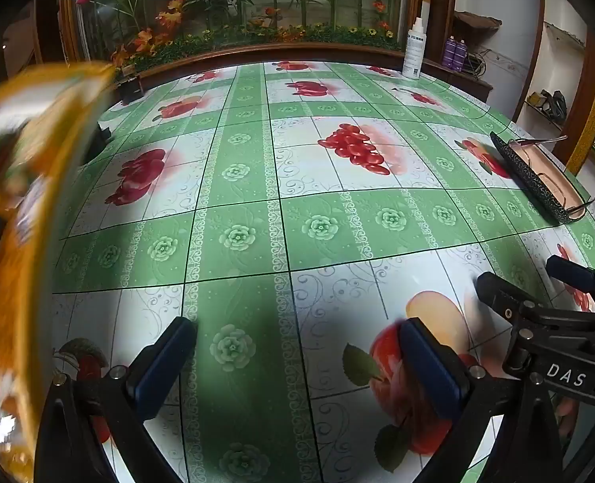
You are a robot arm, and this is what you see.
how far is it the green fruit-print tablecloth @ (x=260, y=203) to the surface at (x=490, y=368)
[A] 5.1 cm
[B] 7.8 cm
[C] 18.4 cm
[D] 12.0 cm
[C] 18.4 cm
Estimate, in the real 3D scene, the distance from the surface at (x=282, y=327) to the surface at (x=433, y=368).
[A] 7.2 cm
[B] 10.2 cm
[A] 7.2 cm
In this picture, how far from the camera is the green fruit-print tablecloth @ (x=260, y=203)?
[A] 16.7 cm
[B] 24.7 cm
[A] 16.7 cm
